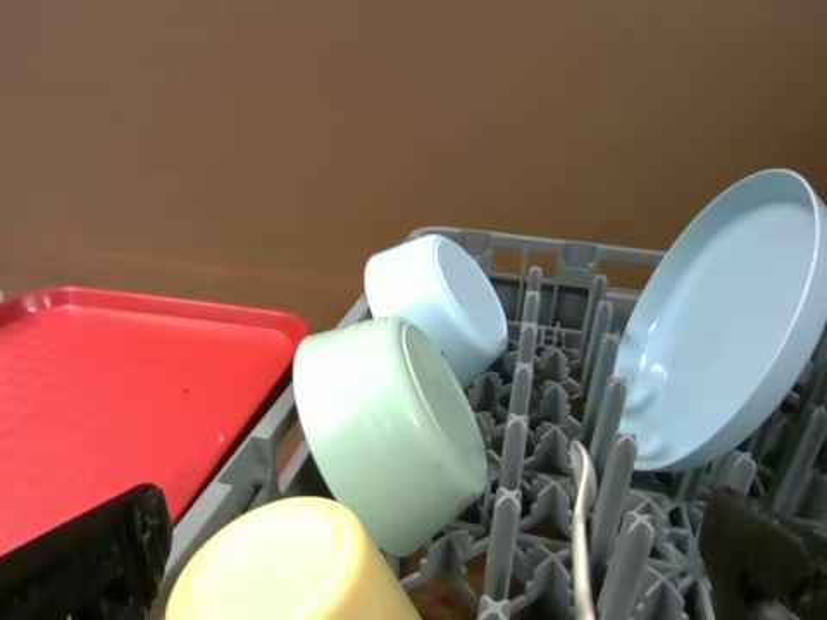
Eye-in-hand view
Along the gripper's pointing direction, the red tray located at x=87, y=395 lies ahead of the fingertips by 28.0 centimeters.
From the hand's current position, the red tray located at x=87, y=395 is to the left.
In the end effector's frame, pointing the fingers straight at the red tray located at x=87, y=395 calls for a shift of 26.5 centimeters to the left and 16.3 centimeters down.
